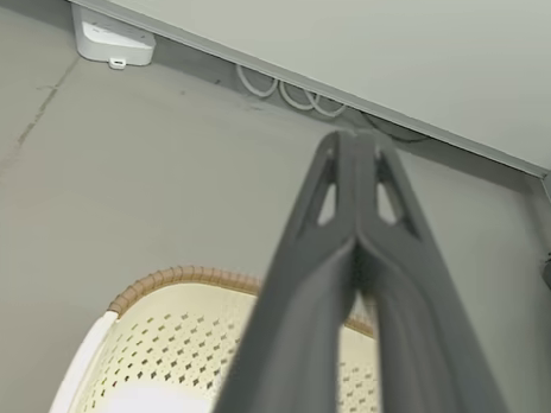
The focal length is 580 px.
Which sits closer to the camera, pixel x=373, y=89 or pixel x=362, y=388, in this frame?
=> pixel x=362, y=388
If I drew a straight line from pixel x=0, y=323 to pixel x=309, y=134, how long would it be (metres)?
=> roughly 0.449 m
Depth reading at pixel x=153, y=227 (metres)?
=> roughly 0.656 m
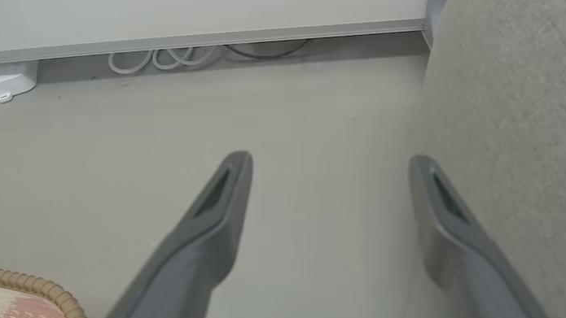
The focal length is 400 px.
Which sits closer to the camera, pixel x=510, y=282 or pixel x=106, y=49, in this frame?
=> pixel x=510, y=282
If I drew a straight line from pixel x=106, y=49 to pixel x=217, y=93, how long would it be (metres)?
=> roughly 0.175 m
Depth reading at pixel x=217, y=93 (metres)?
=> roughly 0.636 m
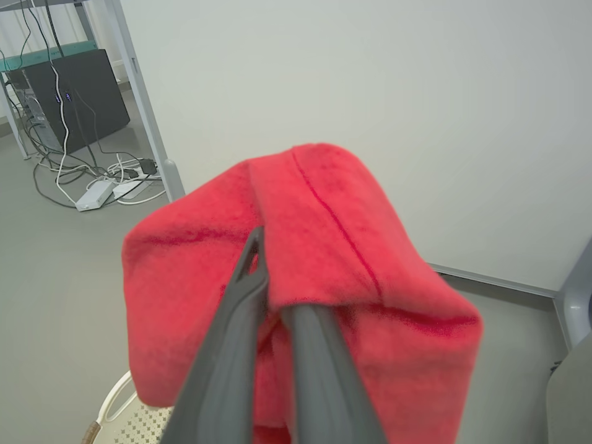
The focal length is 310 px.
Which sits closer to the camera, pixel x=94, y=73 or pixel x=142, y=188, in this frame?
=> pixel x=142, y=188
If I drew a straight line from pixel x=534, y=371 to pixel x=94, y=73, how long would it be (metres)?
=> roughly 2.224 m
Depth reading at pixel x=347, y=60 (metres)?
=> roughly 0.511 m
